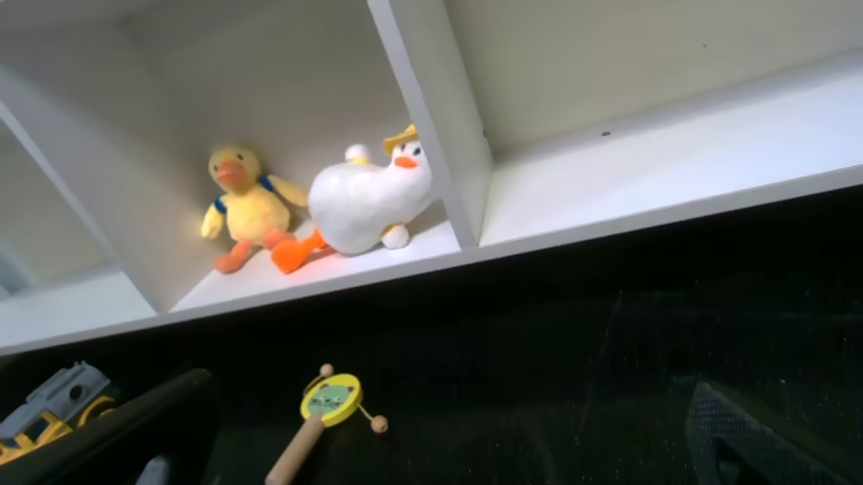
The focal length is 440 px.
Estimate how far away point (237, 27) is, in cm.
44.0
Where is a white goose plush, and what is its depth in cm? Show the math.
Pixel: (367, 197)
Opposite edges: (335, 166), (364, 251)
Apparent size = sqrt((364 - 335)^2 + (251 - 166)^2) = 90 px
Real size: about 7.4 cm
Distance from the camera = focal length * real size / apparent size = 440 * 7.4 / 90 = 36.2 cm
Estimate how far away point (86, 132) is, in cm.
39.2
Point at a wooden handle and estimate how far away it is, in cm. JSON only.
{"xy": [291, 458], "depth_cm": 30.7}
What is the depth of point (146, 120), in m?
0.450
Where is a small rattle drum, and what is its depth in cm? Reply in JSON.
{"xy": [333, 391], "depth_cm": 36.2}
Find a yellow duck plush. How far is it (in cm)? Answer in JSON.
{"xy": [256, 214], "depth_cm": 46.0}
